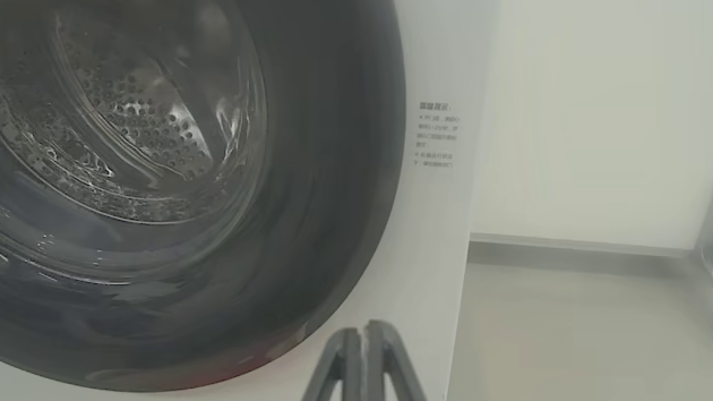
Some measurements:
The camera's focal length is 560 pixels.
> Given 600 millimeters, is the point at x=323, y=182 nearer the camera than that? (Y/N)
Y
> In this picture, how far from the camera is the point at x=69, y=253? (in mm) Reply in plain English.
Judging by eye, the point at x=69, y=253 is 481 millimeters from the camera.
> Are the camera and the point at x=274, y=267 more than 300 millimeters apart? (Y/N)
Y
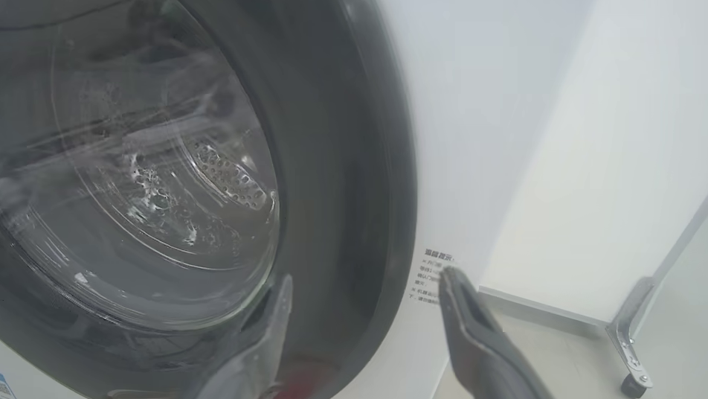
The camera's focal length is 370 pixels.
> Given 1000 millimeters, is the point at x=662, y=45 nearer the camera than that? (Y/N)
Y
> In this picture, how far from the camera is the point at x=511, y=75? (in mm) Reply in plain English.
Judging by eye, the point at x=511, y=75 is 203 millimeters from the camera.
> Are the camera and the point at x=406, y=296 more than 110 millimeters apart? (Y/N)
Y
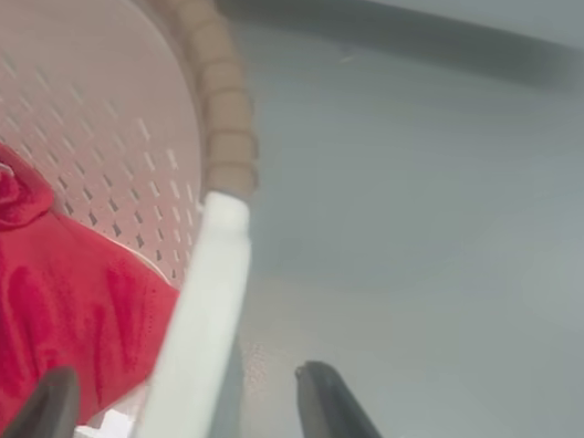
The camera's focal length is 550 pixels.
> Given 600 millimeters, is the point at x=417, y=70 nearer the camera than that? (Y/N)
Y
> In this picture, how far from the camera is the point at x=392, y=0? (in mm) Reply in plain English.
Judging by eye, the point at x=392, y=0 is 275 millimeters from the camera.
> Are the camera and the point at x=373, y=68 more than 690 millimeters apart? (Y/N)
N
